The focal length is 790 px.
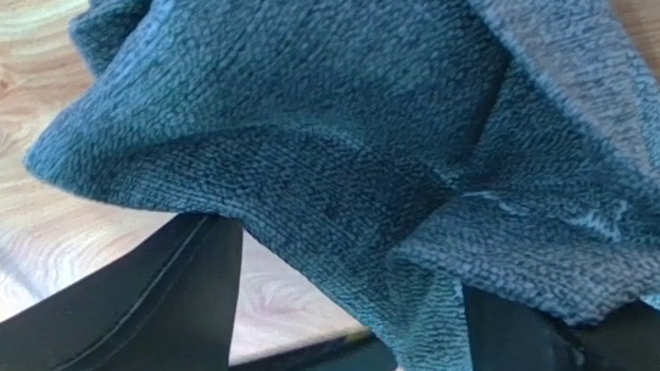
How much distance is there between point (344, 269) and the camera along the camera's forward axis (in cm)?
14.4

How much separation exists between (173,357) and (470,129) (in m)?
0.057

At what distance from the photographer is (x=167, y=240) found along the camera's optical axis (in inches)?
4.66

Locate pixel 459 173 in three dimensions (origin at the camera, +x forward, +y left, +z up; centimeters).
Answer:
(13.2, -2.2, 0.2)

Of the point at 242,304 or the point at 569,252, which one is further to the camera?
the point at 242,304

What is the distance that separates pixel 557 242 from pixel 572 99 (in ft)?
0.067

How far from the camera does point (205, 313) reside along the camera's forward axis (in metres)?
0.116

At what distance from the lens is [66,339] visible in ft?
0.268

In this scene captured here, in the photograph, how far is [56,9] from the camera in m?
0.195

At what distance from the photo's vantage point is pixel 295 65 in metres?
0.115

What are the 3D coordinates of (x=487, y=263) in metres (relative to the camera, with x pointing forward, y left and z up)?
(0.109, -0.022, -0.011)

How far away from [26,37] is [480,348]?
0.498 ft

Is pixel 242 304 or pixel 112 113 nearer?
pixel 112 113

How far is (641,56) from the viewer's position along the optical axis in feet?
0.403

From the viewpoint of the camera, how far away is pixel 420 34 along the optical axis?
114mm

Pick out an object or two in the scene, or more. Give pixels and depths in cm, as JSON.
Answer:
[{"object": "napkin", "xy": [369, 48], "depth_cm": 11.4}]

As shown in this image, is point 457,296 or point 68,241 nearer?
point 457,296

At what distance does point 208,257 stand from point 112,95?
0.029 meters
